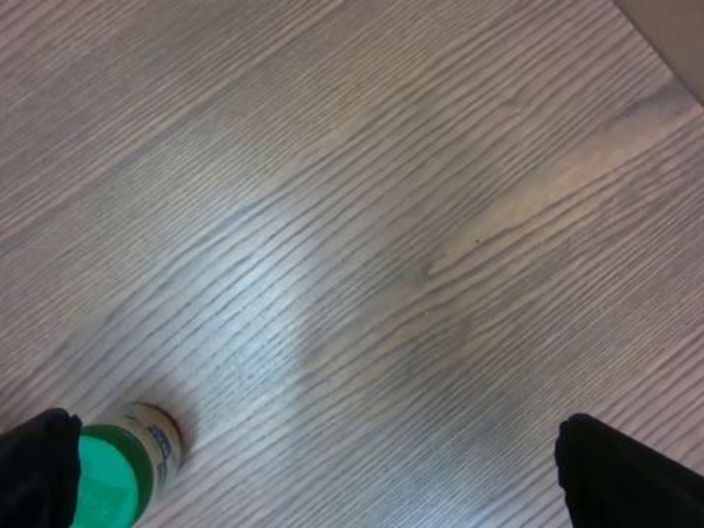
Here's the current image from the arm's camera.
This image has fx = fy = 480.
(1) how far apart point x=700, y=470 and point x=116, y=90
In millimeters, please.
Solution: Approximately 529 mm.
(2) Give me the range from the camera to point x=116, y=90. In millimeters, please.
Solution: Approximately 357 mm.
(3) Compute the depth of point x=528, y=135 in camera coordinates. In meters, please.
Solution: Approximately 0.376 m.
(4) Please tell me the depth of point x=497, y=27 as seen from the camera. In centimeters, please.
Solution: Approximately 38.1 cm.
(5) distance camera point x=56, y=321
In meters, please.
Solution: Approximately 0.342 m.
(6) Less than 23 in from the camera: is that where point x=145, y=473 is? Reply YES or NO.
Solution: YES.
